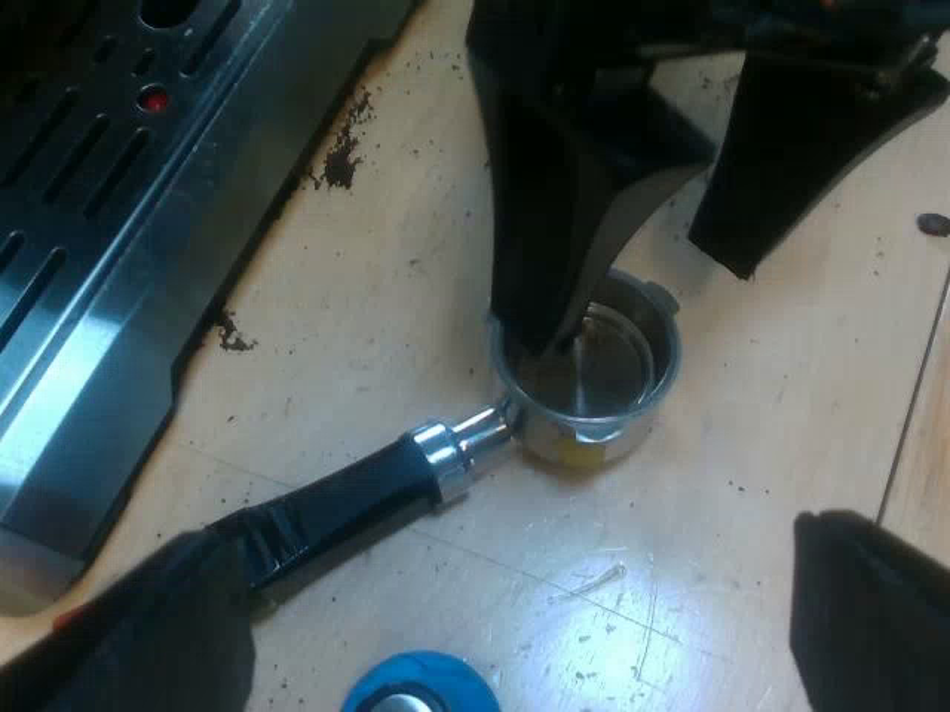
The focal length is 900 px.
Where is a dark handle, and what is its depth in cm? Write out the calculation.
Location: (299, 527)
Edges: (315, 482), (344, 545)
Apparent size = √((344 − 315)² + (545 − 482)²) = 69 px
Physical size ≈ 2.2 cm
Distance = focal length × physical size ÷ apparent size = 900 × 2.2 ÷ 69 = 28.7 cm
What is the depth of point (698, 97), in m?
0.366
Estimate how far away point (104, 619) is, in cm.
9.2
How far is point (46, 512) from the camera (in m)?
0.263
